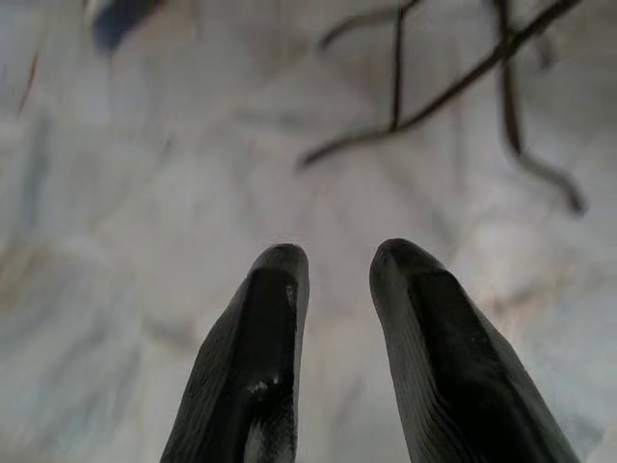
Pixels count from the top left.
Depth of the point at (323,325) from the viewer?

The camera is separated from the point at (323,325) by 29.9 inches.

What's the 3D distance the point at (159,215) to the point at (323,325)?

Measured in 3D, the distance from the point at (159,215) to the point at (323,325) is 16.9 inches.

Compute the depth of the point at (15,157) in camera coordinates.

Relative to the camera, the point at (15,157) sits at a depth of 35.7 inches.

